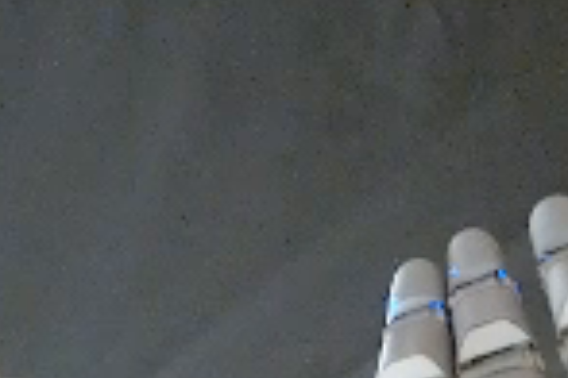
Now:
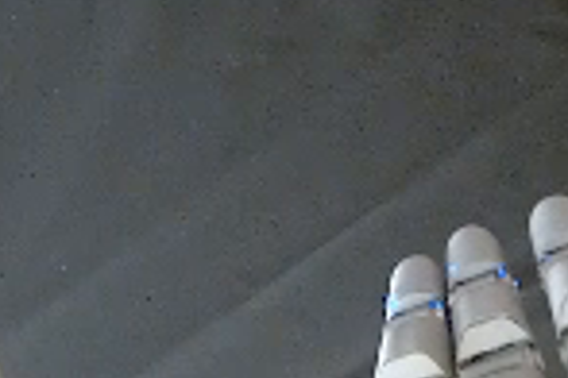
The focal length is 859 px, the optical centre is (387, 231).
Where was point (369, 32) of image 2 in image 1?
[430, 101]
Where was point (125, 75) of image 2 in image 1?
[173, 163]
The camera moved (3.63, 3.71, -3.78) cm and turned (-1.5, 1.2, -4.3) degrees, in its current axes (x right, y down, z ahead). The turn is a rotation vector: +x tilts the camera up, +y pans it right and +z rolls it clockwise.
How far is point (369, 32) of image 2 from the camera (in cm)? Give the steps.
Match in image 1: (430, 101)
Lens distortion: small, but non-square pixels can throw off triangulation
Depth ≈ 61.1 cm
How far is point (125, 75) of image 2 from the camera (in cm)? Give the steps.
Match in image 1: (173, 163)
Lens distortion: small, but non-square pixels can throw off triangulation
Depth ≈ 67.3 cm
